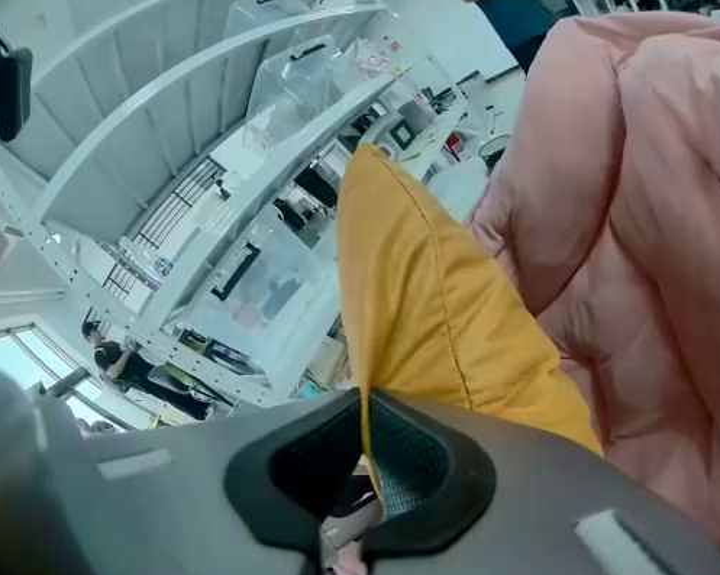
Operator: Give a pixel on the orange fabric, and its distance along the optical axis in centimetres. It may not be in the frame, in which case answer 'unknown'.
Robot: (433, 310), 12 centimeters
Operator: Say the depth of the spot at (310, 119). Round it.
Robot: It's roughly 70 centimeters from the lens.
